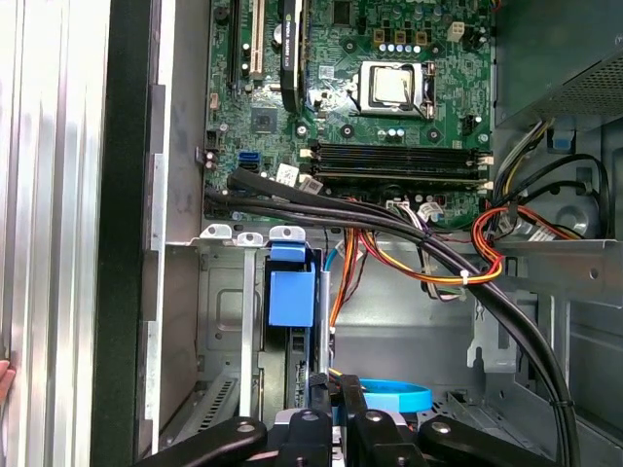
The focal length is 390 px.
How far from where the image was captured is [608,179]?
0.33 meters

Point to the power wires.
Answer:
(487, 257)

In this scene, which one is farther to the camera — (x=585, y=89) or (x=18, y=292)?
(x=18, y=292)

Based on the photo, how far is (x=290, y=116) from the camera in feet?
1.08

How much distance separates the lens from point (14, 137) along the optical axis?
34.0cm

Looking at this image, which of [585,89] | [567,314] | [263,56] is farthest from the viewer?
[263,56]

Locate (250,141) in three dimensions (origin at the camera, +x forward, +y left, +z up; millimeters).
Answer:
(328, 52, 83)

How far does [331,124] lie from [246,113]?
0.07 m

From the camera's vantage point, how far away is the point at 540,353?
22.0cm

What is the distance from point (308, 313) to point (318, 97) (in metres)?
0.21

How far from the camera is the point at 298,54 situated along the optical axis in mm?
262

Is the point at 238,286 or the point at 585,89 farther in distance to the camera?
the point at 238,286

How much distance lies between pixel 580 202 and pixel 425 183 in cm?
15.6

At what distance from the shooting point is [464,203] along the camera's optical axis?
1.095 ft

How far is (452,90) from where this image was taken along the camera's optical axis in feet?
1.10

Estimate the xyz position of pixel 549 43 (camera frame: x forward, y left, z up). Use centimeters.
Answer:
(27.0, -16.8, 13.8)

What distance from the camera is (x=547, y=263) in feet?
0.83

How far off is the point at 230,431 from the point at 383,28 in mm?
340
